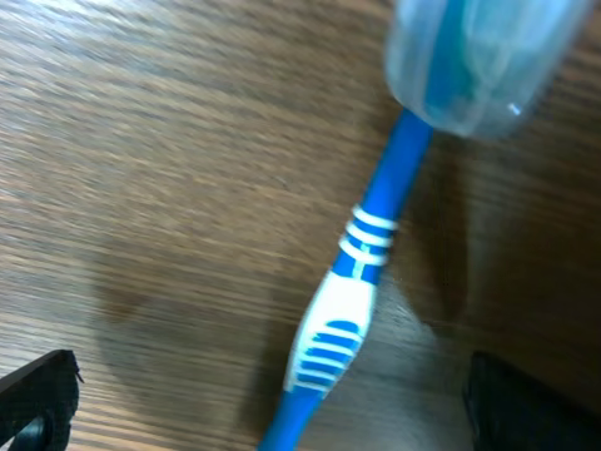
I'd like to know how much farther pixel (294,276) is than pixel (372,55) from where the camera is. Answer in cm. 2.3cm.
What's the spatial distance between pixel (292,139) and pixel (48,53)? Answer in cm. 4.6cm.
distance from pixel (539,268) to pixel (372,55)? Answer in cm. 6.2cm.
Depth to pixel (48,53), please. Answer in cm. 6.8cm.
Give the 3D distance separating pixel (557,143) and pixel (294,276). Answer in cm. 5.9cm.
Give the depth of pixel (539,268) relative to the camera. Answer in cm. 9.5cm.
